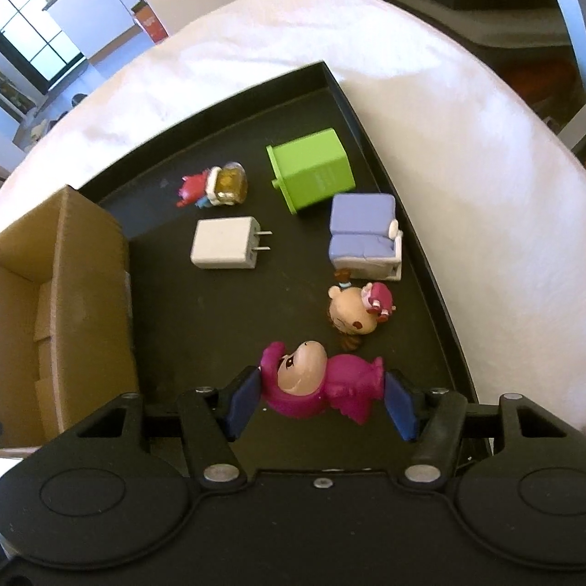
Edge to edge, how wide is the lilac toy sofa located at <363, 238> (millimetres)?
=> 39 mm or so.
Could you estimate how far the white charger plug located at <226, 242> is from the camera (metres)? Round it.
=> 0.23 m, roughly.
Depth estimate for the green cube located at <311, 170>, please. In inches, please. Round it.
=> That's 8 in.
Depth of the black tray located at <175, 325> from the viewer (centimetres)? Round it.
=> I'd estimate 24 cm.
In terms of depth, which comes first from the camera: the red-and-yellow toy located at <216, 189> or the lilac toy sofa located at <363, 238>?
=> The lilac toy sofa is in front.
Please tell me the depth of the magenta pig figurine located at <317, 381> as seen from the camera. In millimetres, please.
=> Depth: 126 mm.
